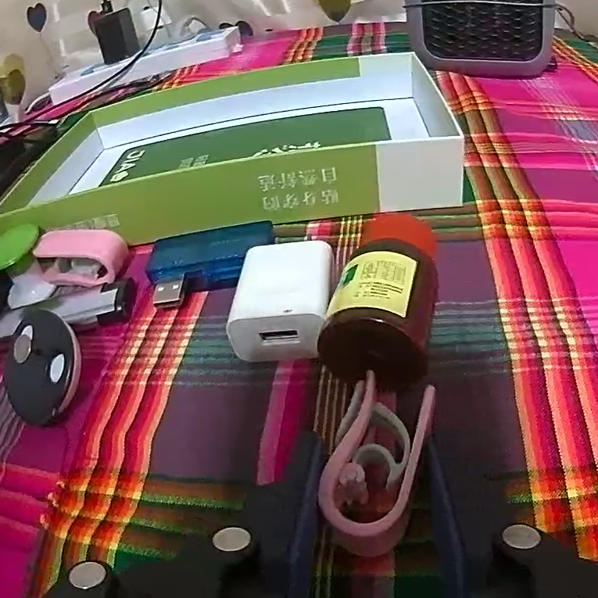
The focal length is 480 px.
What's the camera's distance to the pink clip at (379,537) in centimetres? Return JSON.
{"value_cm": 10.3}
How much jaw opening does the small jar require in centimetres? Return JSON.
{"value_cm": 2.8}
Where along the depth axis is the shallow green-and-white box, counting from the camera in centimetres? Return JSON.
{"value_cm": 30.1}
